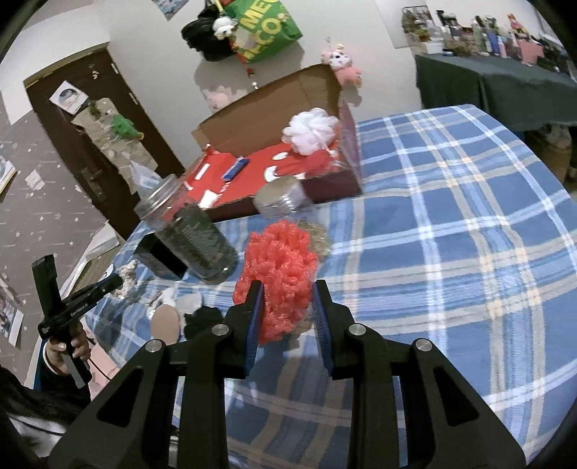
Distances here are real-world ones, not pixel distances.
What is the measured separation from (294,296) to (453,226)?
0.154 meters

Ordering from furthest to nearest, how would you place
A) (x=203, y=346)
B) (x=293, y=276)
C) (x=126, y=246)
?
1. (x=126, y=246)
2. (x=293, y=276)
3. (x=203, y=346)

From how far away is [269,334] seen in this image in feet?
0.372

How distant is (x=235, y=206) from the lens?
0.297 metres

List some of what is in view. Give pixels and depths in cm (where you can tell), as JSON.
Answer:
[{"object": "silver screw lid", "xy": [283, 197], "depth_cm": 16.7}, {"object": "red mesh bath pouf", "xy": [280, 274]}, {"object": "white mesh pouf", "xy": [312, 132]}, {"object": "open cardboard box", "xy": [274, 97], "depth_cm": 41.7}]

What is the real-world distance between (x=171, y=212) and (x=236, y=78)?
1309mm

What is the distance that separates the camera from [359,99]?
106.0 centimetres

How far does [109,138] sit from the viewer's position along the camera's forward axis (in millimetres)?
1062

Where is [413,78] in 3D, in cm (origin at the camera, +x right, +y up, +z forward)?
(69.7, 83.5, 86.3)

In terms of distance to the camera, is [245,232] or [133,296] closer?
[245,232]

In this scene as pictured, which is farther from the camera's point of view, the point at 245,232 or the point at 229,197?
the point at 229,197

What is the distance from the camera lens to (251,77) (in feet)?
3.530

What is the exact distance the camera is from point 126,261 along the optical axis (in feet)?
1.530

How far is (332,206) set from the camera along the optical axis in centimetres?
25.1

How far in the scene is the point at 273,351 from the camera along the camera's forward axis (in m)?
0.161

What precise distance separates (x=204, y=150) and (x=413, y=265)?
1.731 ft

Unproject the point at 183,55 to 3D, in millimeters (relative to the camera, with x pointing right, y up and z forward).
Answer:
(-680, 1147, 1007)

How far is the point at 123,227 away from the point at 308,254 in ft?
4.950
